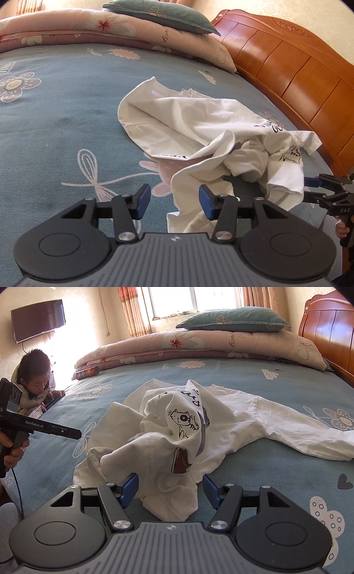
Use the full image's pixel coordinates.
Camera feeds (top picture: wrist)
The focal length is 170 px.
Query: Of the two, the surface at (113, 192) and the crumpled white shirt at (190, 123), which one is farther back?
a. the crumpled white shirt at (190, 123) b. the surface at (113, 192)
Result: a
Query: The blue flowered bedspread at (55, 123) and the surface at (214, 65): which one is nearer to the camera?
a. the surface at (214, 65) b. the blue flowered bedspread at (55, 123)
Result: b
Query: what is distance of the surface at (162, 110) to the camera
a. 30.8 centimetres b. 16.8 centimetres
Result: a
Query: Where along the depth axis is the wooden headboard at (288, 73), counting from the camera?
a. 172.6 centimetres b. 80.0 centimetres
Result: b
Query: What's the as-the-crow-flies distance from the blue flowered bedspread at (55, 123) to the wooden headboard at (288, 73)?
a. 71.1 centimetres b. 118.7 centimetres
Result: b
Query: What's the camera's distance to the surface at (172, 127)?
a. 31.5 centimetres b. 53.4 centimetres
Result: a
